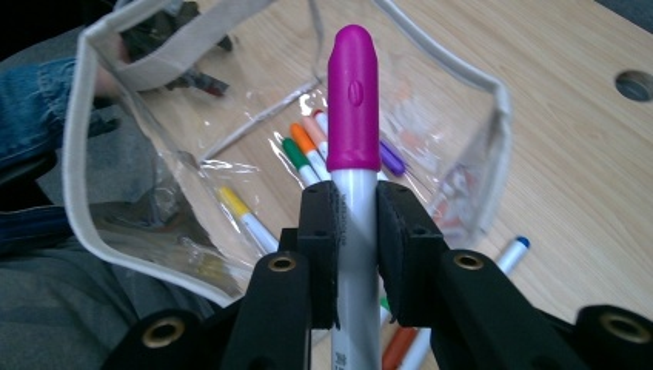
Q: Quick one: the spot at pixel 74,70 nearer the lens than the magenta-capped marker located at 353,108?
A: no
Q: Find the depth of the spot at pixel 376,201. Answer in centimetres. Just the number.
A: 11.4
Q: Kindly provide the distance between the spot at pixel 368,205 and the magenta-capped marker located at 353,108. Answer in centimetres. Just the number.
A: 3.4
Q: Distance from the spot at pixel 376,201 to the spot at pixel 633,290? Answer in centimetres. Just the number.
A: 35.1
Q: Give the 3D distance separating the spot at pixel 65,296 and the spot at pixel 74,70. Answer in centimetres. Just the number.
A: 26.9
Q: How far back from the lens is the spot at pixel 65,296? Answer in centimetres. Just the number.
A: 32.3
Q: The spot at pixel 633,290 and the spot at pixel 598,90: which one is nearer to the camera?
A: spot at pixel 633,290
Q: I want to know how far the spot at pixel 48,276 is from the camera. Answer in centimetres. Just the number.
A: 33.1
